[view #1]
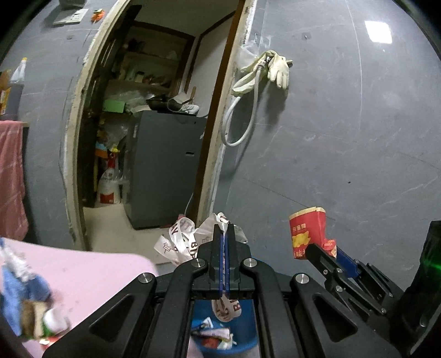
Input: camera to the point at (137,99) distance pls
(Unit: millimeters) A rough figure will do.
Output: ~1464mm
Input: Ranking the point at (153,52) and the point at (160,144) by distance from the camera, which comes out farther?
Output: the point at (153,52)
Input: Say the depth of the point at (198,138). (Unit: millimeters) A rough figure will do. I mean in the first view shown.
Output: ~1200mm
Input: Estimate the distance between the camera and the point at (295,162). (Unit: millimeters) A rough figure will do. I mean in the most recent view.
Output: ~639mm
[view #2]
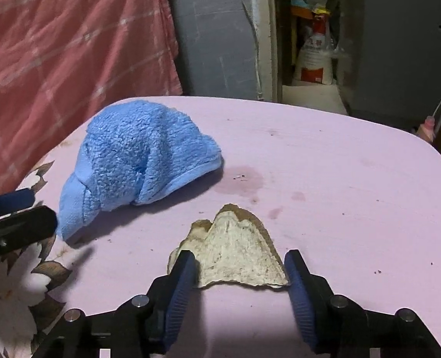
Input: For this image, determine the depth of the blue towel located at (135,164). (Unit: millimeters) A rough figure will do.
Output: ~143mm
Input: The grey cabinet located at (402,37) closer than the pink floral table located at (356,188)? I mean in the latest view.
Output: nope
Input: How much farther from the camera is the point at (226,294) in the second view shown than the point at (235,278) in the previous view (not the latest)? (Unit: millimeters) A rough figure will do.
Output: 41mm
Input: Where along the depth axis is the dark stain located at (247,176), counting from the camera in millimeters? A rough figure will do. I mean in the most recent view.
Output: ~172mm
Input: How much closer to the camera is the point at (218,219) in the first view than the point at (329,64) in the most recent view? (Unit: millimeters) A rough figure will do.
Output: 1150mm
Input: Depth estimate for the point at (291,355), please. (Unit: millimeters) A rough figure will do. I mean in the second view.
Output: ~83mm
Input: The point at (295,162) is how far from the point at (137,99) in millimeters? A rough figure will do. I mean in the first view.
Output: ~1665mm
